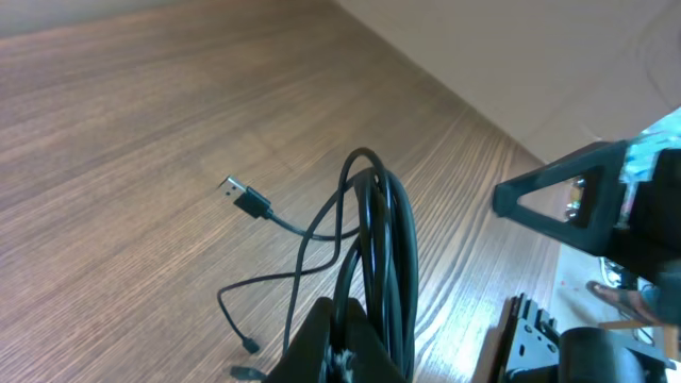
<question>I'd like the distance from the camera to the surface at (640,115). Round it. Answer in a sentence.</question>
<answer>The depth is 63cm.</answer>
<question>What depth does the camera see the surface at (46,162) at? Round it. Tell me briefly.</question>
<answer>Looks like 36cm.</answer>
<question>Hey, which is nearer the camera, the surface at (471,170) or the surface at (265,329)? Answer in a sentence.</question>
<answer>The nearer one is the surface at (265,329).</answer>
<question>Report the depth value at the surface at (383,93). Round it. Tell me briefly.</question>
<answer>68cm or so.</answer>
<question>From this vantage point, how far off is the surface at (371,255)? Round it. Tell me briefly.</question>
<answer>Roughly 9cm.</answer>
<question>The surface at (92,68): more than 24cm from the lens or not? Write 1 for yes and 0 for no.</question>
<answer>1</answer>
